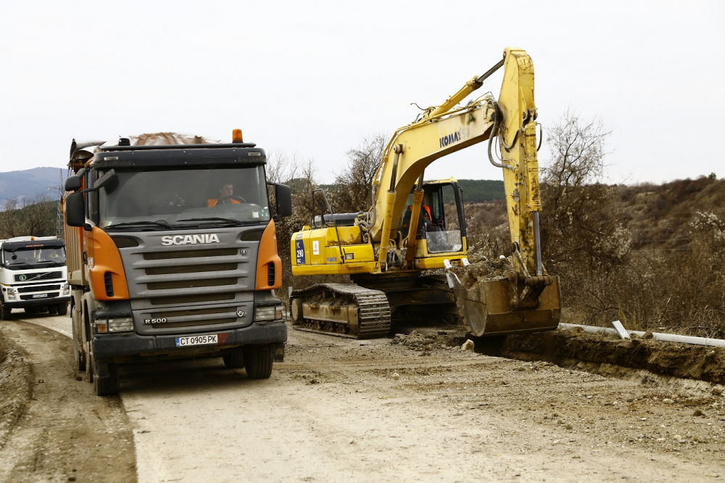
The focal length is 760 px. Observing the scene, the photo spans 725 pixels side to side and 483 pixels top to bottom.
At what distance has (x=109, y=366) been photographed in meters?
9.10

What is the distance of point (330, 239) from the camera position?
52.2 feet

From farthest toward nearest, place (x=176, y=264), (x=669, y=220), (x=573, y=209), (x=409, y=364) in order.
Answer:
(x=669, y=220) > (x=573, y=209) > (x=409, y=364) > (x=176, y=264)

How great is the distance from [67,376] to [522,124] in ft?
24.6

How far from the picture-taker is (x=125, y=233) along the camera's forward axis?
8609 mm

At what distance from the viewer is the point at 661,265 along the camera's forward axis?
14.1 metres

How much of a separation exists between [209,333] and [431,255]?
705 cm

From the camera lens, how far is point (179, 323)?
8.80m

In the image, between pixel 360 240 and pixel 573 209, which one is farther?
pixel 573 209

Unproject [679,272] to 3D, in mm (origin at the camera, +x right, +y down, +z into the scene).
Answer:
(5459, 530, 13086)

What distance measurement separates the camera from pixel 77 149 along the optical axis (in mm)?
10867

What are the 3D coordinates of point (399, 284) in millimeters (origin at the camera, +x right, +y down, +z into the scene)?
(764, 900, 15867)

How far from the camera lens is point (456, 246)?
50.0 ft

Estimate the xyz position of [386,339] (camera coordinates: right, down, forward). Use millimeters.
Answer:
(459, 1856, 14367)

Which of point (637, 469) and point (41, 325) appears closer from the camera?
point (637, 469)

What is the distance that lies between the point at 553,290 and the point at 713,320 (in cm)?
325

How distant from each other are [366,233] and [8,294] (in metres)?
14.6

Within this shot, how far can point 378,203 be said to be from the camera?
15.3m

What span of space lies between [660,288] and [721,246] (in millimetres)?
4106

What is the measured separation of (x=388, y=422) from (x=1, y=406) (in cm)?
465

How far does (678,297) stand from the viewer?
1261cm

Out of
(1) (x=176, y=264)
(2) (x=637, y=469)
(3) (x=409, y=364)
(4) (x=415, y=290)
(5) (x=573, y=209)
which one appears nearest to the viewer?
(2) (x=637, y=469)

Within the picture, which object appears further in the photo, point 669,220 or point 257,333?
point 669,220
